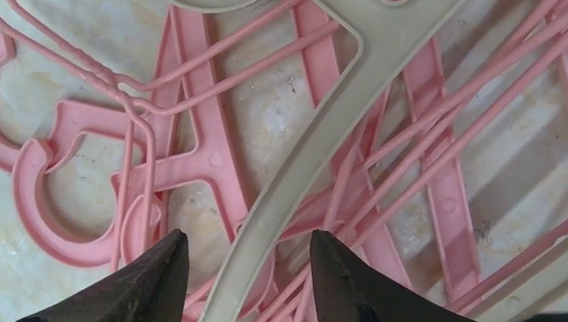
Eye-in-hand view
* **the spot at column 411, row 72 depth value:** 7.7 in
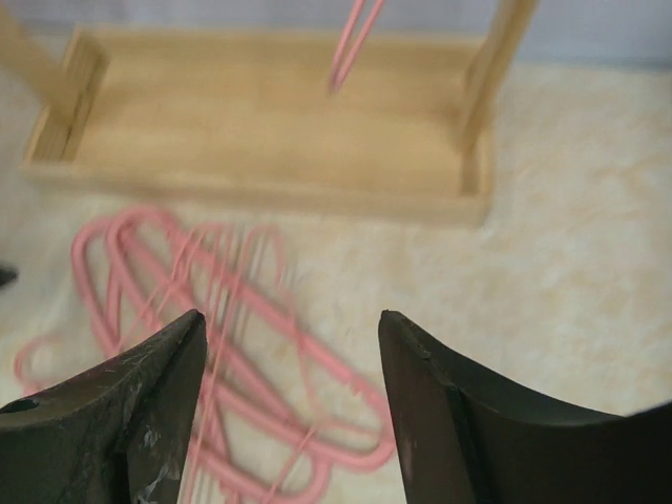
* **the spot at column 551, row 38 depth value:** 24.2 in
